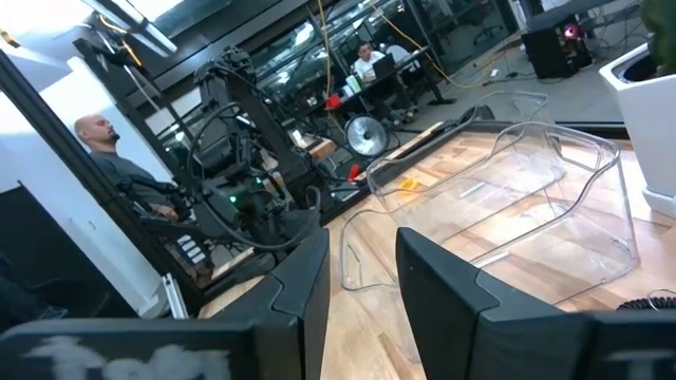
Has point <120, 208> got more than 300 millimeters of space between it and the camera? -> Yep
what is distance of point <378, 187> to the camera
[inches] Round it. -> 31 inches.
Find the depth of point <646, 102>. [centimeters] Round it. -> The depth is 26 centimeters.
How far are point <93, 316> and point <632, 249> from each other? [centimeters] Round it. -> Approximately 313 centimeters.
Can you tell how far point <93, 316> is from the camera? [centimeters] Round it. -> The depth is 250 centimeters.
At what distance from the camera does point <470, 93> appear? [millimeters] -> It's roughly 4310 millimeters from the lens.
